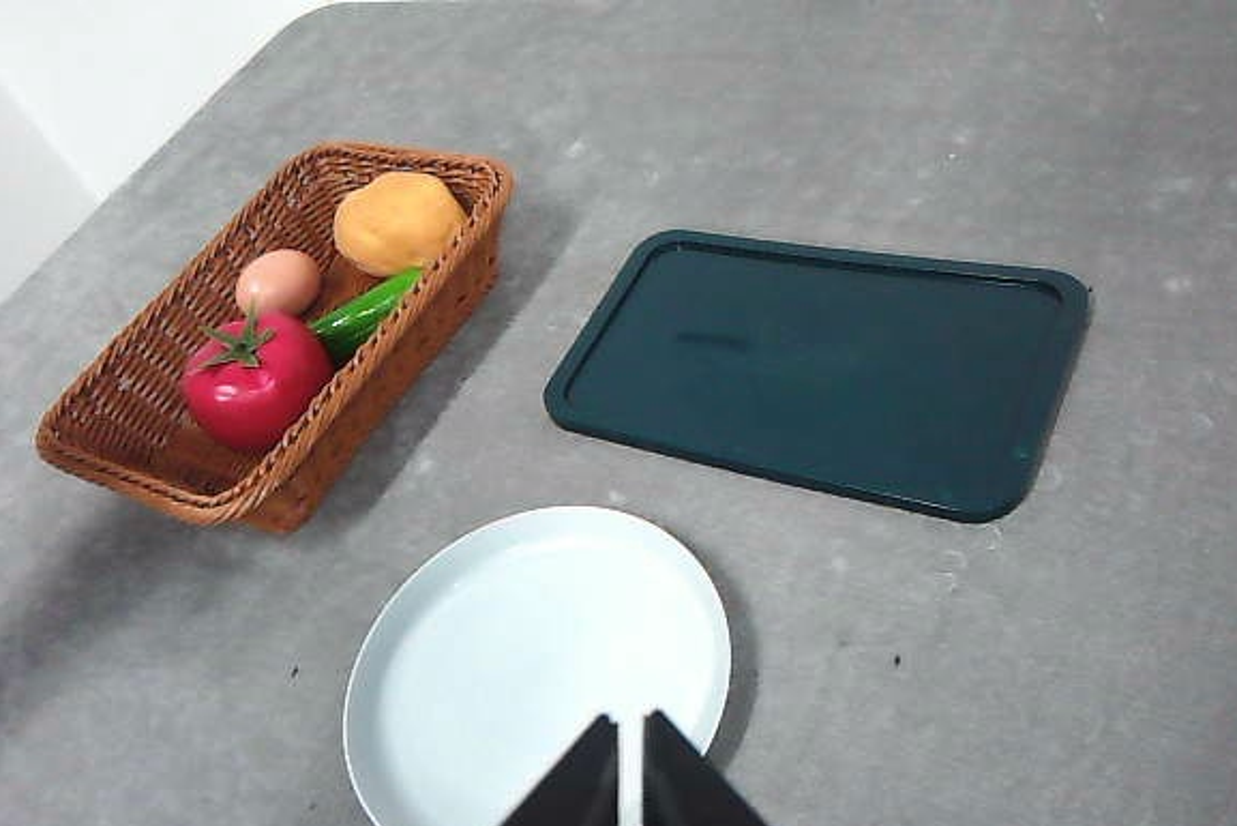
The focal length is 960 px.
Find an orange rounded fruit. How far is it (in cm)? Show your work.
Location: (399, 222)
Edge pixels: (347, 260), (446, 185)
Size in the image = sqrt((446 - 347)^2 + (260 - 185)^2) = 124 px
Real size: about 7.9 cm
Depth = focal length * real size / size in the image = 960 * 7.9 / 124 = 61.2 cm
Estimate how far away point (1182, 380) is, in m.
0.465
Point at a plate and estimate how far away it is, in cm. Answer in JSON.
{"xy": [534, 676], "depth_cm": 45.7}
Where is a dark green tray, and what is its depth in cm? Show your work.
Location: (824, 365)
Edge pixels: (599, 306), (1058, 407)
Size in the image = sqrt((1058 - 599)^2 + (407 - 306)^2) = 470 px
Real size: about 26.8 cm
Depth = focal length * real size / size in the image = 960 * 26.8 / 470 = 54.7 cm
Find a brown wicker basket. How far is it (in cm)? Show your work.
Location: (140, 440)
Edge pixels: (144, 501), (455, 155)
Size in the image = sqrt((455 - 144)^2 + (501 - 155)^2) = 465 px
Real size: about 28.6 cm
Depth = focal length * real size / size in the image = 960 * 28.6 / 465 = 59.0 cm
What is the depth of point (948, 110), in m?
0.627
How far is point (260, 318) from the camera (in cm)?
56.7
